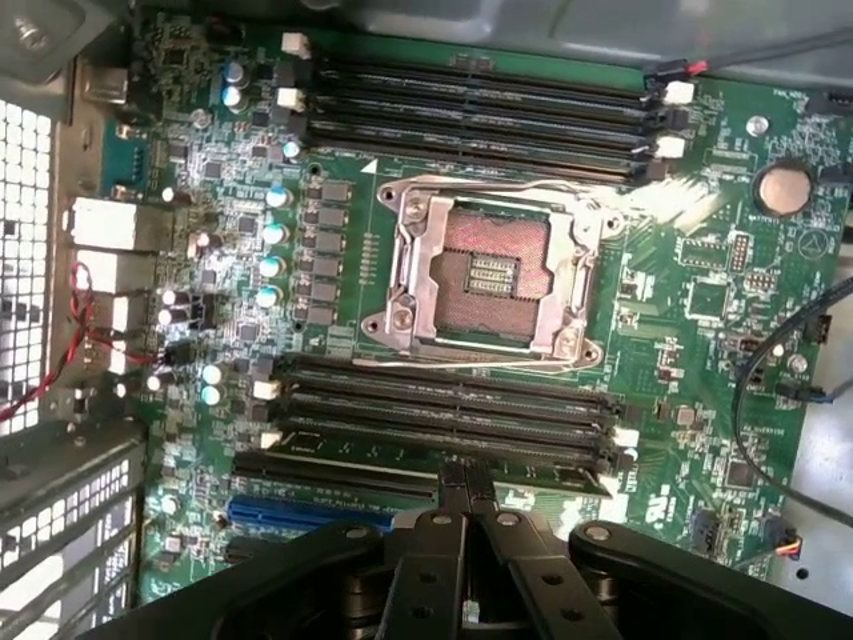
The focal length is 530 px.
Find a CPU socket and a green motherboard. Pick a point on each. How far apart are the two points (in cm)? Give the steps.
CPU socket: pixel (493, 267), depth ≈ 22.0 cm
Green motherboard: pixel (703, 267), depth ≈ 21.8 cm
Offset across the image ≈ 8.8 cm
Depth offset = 22.0 - 21.8 = 0.2 cm
Straight-line distance = sqrt(offset across the image^2 + depth offset^2) = sqrt(8.8^2 + 0.2^2) = 8.8 cm
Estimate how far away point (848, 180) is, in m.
0.211
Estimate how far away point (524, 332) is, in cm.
22.1
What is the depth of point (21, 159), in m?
0.172
